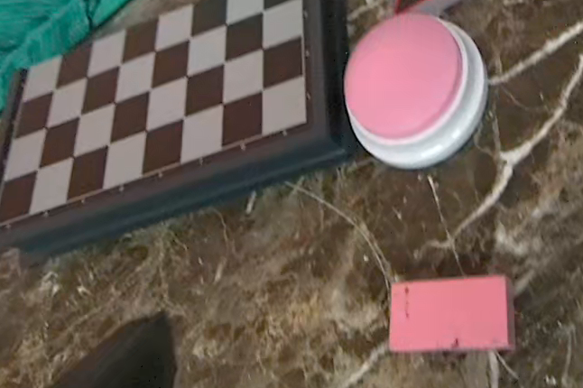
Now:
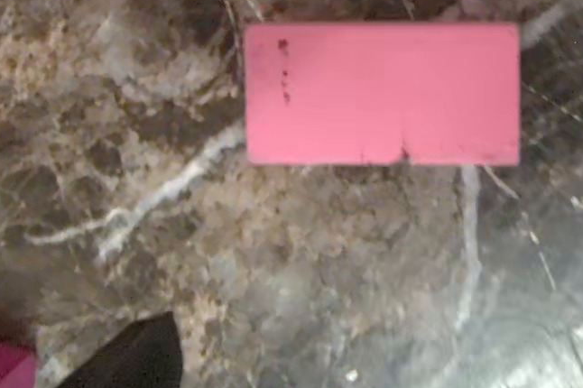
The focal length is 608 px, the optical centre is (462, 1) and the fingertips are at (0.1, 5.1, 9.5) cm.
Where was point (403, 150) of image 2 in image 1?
[456, 338]
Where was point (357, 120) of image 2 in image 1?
[437, 324]
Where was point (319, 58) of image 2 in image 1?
[421, 295]
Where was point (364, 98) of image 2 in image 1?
[440, 313]
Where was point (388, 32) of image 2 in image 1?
[452, 281]
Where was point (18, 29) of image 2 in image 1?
[298, 298]
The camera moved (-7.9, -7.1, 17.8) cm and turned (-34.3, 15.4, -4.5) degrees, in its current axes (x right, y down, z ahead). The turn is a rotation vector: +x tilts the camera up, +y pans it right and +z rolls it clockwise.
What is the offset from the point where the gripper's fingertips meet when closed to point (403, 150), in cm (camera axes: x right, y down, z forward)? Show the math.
In image 1: (456, 338)
Lens distortion: small, but non-square pixels can throw off triangulation
Estimated depth ≈ 13.4 cm
Right of the camera ≈ -1.3 cm
Down from the camera ≈ 3.1 cm
Offset = (right, down, depth) - fingertips = (-1.3, 3.1, 13.4) - (0.1, 5.1, 9.5) = (-1.4, -2.0, 3.9) cm
If I closed now, would that point be between the fingertips? no
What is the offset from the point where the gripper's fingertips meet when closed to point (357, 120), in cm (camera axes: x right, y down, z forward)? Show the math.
In image 1: (437, 324)
Lens distortion: small, but non-square pixels can throw off triangulation
Estimated depth ≈ 13.4 cm
Right of the camera = (x - centre x) · depth / focal length = (357 - 462) · 13.4 / 608 = -2.3 cm
Down from the camera = (y - centre y) · depth / focal length = (120 - 1) · 13.4 / 608 = 2.6 cm
Offset = (right, down, depth) - fingertips = (-2.3, 2.6, 13.4) - (0.1, 5.1, 9.5) = (-2.4, -2.5, 3.9) cm
If I closed now, would that point be between the fingertips? no
